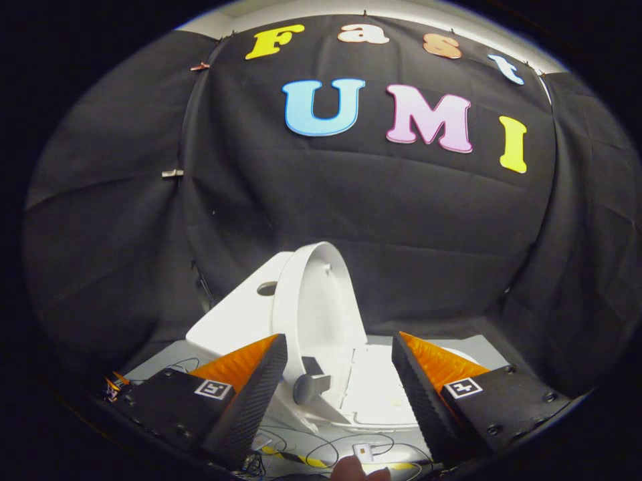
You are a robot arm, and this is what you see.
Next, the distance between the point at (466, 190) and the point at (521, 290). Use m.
Straight line: 0.759 meters.
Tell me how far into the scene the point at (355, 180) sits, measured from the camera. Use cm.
Maybe 80.0 centimeters.
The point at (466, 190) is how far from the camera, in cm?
71.3 centimeters from the camera.
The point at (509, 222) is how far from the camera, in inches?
Maybe 27.8 inches.
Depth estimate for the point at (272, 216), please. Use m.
About 0.923 meters.
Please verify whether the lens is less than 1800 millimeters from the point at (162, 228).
yes
